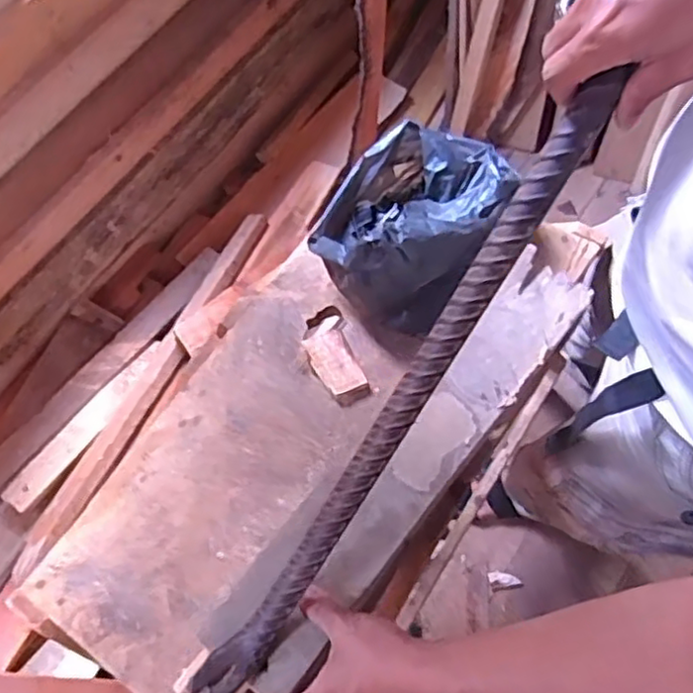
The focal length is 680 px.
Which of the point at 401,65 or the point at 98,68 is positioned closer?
the point at 98,68

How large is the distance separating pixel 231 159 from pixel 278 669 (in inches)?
46.27

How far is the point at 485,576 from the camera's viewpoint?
1260 mm

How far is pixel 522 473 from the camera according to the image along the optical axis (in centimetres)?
87.4

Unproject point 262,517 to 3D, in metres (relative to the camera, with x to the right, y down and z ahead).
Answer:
(-0.083, 0.170, 0.694)

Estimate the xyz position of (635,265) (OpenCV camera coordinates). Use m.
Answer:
(0.188, -0.053, 0.434)

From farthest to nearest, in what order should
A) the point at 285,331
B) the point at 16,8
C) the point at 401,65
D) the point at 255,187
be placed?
the point at 401,65
the point at 255,187
the point at 16,8
the point at 285,331

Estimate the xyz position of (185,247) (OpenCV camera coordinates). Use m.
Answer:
(-0.339, -0.211, 1.437)

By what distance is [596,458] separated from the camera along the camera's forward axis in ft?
2.104

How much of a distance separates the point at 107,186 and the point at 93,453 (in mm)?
482

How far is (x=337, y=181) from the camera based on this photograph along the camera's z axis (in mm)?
1470

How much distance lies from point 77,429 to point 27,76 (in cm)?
60.8

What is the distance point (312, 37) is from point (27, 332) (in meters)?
0.869

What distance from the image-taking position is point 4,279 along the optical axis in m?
1.167

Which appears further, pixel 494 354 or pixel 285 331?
pixel 285 331

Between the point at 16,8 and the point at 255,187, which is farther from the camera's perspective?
the point at 255,187

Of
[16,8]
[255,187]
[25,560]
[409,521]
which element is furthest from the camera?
[255,187]

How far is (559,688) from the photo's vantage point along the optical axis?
404 mm

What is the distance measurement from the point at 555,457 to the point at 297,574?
1.058ft

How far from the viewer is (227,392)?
745 millimetres

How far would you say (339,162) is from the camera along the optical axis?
147.3 cm

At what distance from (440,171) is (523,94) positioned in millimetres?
818

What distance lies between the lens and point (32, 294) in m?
1.253
